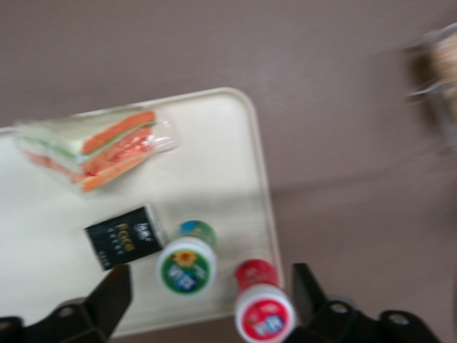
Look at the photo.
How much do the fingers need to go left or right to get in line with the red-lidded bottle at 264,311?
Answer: right 1.6 inches
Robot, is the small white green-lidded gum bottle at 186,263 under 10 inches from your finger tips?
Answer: yes
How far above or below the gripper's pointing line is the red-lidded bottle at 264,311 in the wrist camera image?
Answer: down 3.5 inches
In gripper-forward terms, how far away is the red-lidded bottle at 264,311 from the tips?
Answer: approximately 3.5 inches
